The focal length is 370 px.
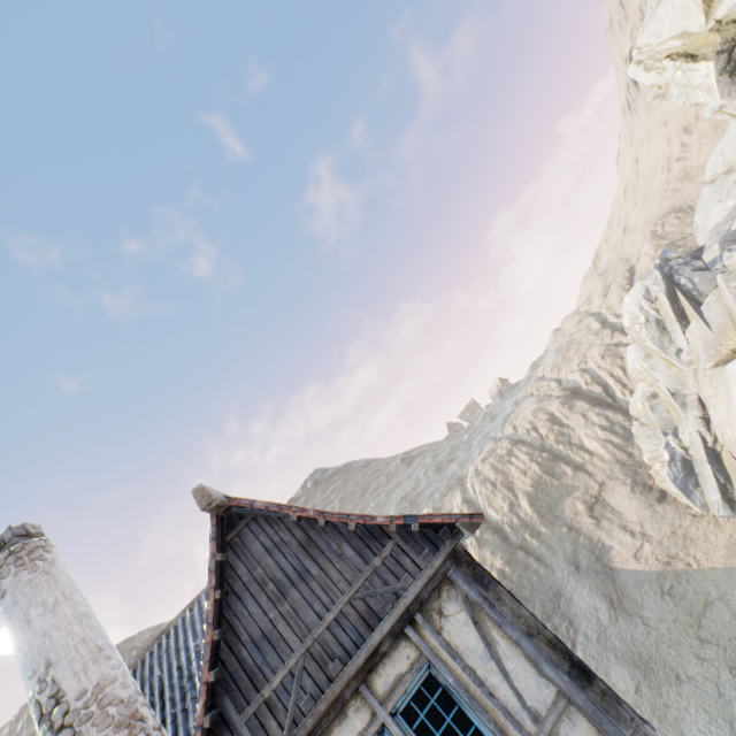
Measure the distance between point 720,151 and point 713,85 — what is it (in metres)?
11.0

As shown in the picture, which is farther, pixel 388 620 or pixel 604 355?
pixel 604 355

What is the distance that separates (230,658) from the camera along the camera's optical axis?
15.8 feet

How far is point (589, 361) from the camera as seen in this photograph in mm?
40281

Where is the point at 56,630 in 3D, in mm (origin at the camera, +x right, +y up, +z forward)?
(-4108, -3470, 4859)

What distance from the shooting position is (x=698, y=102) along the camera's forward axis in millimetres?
21953

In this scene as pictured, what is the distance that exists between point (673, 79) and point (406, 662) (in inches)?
1303

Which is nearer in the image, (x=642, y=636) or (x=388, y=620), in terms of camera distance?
(x=388, y=620)

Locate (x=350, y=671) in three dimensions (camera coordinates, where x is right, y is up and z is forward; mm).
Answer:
(-223, -3792, 4605)

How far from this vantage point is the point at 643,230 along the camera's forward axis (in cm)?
4588

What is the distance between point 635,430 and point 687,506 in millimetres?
8049

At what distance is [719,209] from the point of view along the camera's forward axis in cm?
2641

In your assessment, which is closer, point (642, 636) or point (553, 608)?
point (642, 636)

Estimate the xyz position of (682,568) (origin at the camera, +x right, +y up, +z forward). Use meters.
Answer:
(17.16, -10.95, 20.08)

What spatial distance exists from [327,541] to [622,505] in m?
29.0

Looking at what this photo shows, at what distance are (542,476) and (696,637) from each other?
18.1 m

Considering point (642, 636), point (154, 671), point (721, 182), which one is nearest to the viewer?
point (154, 671)

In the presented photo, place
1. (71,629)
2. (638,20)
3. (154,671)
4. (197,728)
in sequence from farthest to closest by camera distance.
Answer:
1. (638,20)
2. (154,671)
3. (71,629)
4. (197,728)

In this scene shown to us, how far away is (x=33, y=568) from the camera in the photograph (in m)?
5.33

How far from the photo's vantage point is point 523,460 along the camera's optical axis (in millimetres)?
39000

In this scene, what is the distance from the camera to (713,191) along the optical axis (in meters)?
28.6

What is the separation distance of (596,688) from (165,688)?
6.82 meters

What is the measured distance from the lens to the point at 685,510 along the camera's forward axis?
22078 mm
